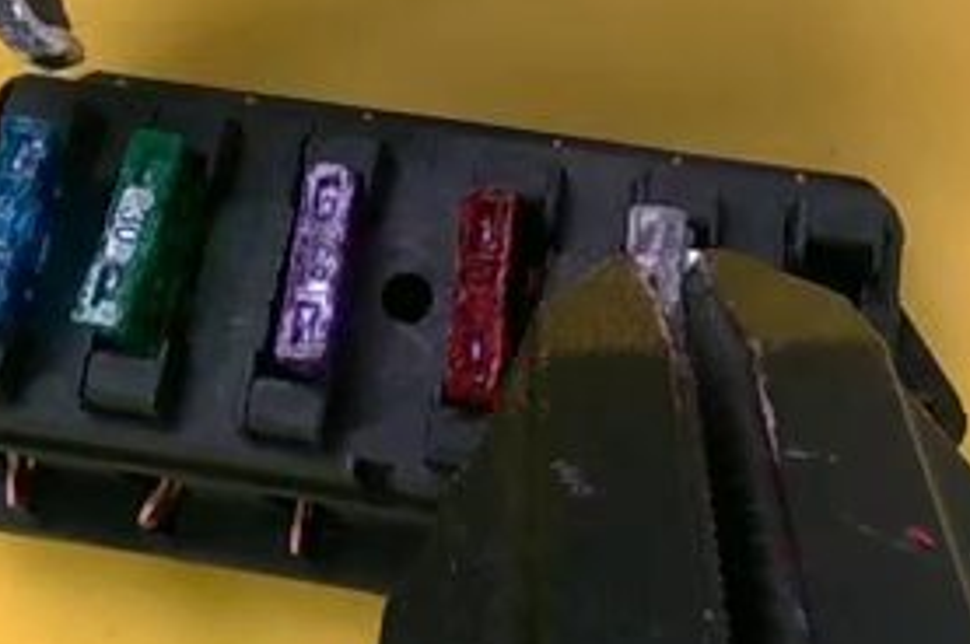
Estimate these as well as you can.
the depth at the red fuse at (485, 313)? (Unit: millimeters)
About 130 mm.
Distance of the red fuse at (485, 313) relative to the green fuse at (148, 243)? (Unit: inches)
Around 1.3 in.
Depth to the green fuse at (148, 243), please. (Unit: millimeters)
Depth: 130 mm.
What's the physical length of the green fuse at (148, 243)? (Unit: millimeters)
Probably 21 mm.
